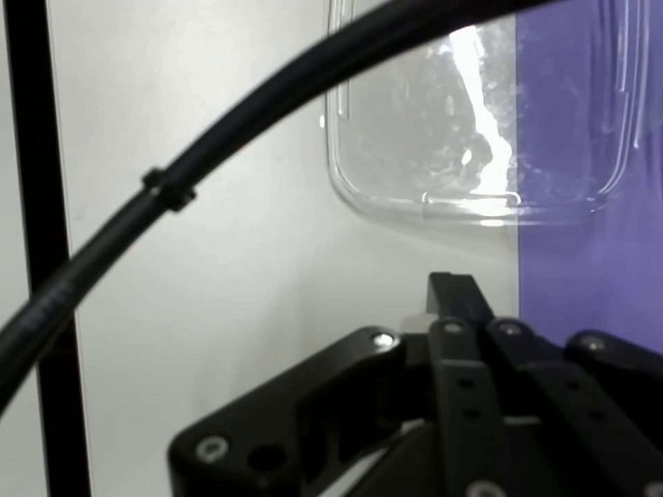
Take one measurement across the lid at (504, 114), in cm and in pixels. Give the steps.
Real span ≈ 15.9 cm
Edge pixels: (326, 121), (634, 109)
Span in the image = √((634 − 326)² + (121 − 109)²) = 308 px
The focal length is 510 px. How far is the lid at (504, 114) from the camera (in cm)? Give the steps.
Depth = focal length × real span ÷ span in the image = 510 × 15.9 ÷ 308 = 26.3 cm
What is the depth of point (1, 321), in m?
0.23
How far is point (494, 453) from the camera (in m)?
0.08
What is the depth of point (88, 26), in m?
0.23
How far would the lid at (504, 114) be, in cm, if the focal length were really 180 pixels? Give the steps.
Depth = focal length × real span ÷ span in the image = 180 × 15.9 ÷ 308 = 9.3 cm
